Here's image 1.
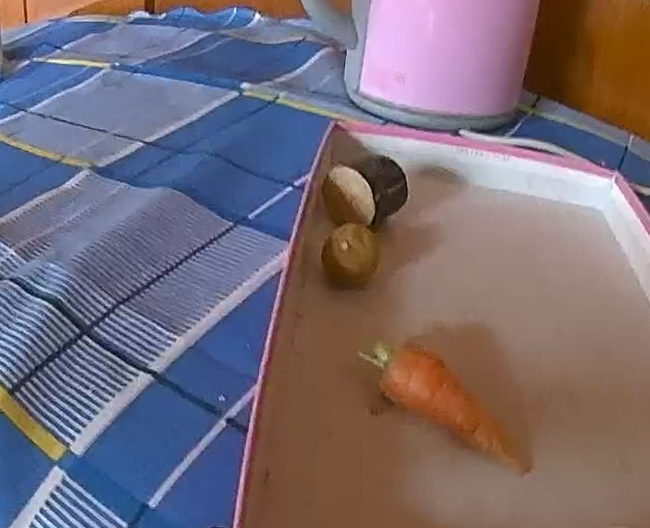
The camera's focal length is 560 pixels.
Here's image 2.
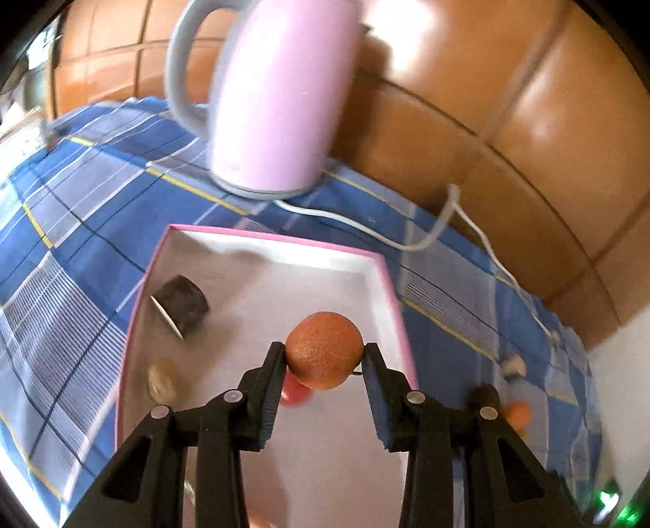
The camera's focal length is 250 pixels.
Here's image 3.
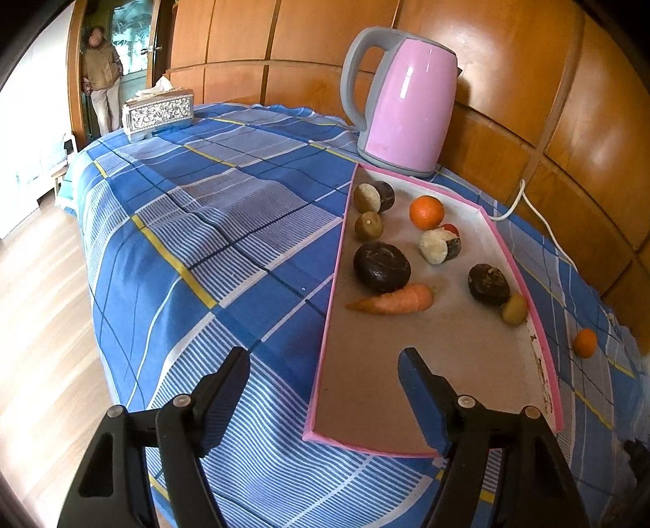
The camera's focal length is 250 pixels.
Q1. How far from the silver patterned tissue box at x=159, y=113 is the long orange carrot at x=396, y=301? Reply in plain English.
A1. I get 60.2 cm.

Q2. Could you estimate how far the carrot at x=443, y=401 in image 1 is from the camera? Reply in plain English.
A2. 18.7 cm or so.

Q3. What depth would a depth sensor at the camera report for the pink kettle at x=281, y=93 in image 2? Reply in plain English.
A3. 17.4 cm, roughly.

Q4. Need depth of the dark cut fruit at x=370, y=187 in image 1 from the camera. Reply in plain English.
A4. The dark cut fruit at x=370, y=187 in image 1 sits about 27.6 cm away.

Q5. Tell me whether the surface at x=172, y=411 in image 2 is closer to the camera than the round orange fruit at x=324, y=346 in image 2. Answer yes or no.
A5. Yes

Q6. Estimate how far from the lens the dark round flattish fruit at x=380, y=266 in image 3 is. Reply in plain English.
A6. The depth is 17.6 cm.

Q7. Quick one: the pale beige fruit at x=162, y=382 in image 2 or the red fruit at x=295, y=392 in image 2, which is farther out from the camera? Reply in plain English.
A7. My answer is the red fruit.

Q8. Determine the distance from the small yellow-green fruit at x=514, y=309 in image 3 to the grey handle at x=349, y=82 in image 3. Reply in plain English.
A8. Around 36.6 cm.

